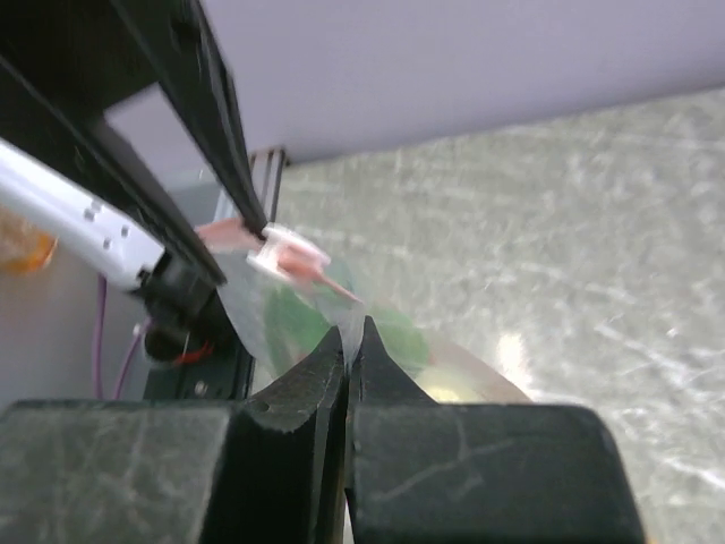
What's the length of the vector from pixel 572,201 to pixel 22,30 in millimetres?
531
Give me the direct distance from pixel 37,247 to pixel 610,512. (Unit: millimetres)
819
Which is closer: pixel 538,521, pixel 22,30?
pixel 538,521
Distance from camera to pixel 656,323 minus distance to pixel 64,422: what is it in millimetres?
397
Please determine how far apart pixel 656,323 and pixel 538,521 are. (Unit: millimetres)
483
